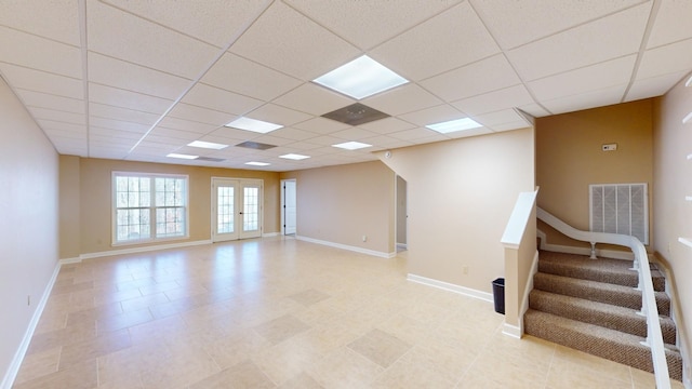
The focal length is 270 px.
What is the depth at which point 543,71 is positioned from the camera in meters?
2.04

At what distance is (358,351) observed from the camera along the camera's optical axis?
8.71 feet

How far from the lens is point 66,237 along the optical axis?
5941mm

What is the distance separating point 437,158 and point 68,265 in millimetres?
7818

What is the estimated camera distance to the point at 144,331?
302 centimetres

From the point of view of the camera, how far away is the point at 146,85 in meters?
2.22

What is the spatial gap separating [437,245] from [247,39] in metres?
4.02

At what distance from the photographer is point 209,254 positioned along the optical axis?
22.6ft

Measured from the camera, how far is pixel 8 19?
4.48ft

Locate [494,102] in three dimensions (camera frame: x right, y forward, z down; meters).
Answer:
(1.46, 2.66, -0.91)

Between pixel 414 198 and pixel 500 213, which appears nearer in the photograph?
pixel 500 213

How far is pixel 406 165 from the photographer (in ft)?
16.0

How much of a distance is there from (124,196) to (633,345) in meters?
9.63

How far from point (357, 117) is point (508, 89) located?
1502 mm

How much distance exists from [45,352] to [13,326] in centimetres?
41

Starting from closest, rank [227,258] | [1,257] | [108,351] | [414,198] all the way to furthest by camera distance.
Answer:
[1,257]
[108,351]
[414,198]
[227,258]

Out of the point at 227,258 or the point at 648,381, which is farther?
the point at 227,258

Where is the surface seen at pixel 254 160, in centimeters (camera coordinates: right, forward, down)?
(-228, 672, -85)

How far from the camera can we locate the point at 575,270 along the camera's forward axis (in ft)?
11.1

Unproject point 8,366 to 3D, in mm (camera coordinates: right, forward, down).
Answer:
(-2742, 2189, 1399)

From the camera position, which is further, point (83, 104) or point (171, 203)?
point (171, 203)

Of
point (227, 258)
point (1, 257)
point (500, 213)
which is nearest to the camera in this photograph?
point (1, 257)

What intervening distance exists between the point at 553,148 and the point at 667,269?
214 centimetres
